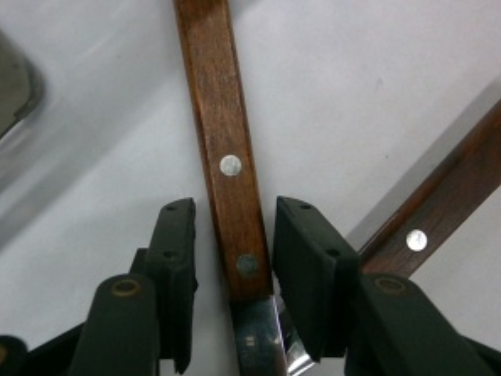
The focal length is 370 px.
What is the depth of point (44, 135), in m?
0.112
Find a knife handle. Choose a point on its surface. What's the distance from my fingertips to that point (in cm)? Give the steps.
Where the fingertips would meet: at (238, 223), depth ≈ 11.2 cm
Knife handle: at (215, 139), depth ≈ 10.2 cm
Ahead = object depth − fingertip depth = 10.2 − 11.2 = -1.0 cm
Right of the fingertips ≈ -0.8 cm
Down from the fingertips ≈ -2.4 cm
Total distance = √(ahead² + right² + down²) = √((-1.0)² + (-0.8)² + (-2.4)²) = 2.7 cm
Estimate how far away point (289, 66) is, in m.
0.114
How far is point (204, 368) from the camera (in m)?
0.107
